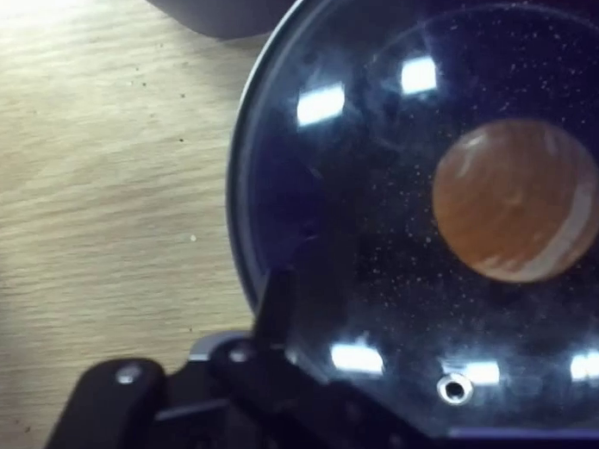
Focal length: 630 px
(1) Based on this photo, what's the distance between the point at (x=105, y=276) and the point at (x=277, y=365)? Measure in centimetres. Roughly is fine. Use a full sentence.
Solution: Measured in 3D, the distance from the point at (x=105, y=276) to the point at (x=277, y=365) is 21 cm.
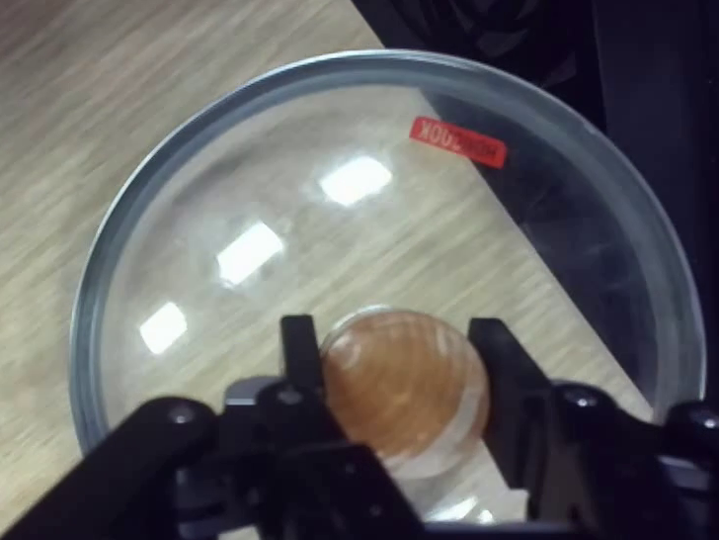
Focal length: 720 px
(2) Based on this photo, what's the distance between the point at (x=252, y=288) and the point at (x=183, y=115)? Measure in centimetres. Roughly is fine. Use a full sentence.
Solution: Measured in 3D, the distance from the point at (x=252, y=288) to the point at (x=183, y=115) is 6 cm.
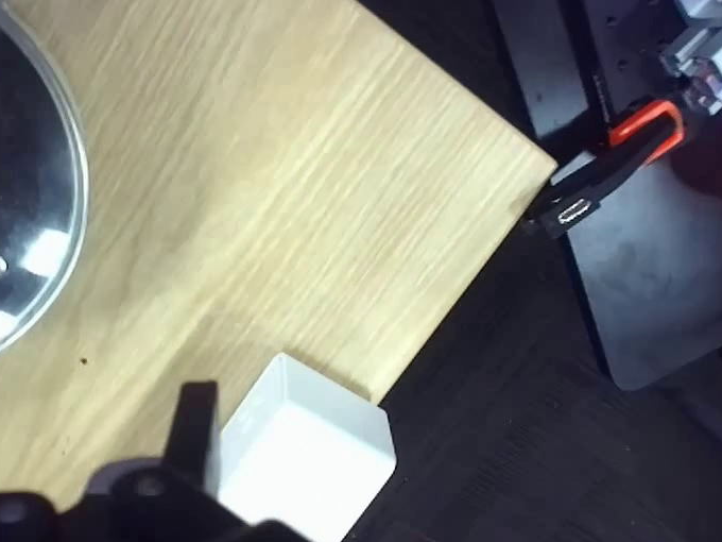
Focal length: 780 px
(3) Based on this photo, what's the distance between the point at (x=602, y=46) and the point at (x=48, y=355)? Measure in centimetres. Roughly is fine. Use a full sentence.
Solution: Measured in 3D, the distance from the point at (x=602, y=46) to the point at (x=48, y=355) is 35 cm.
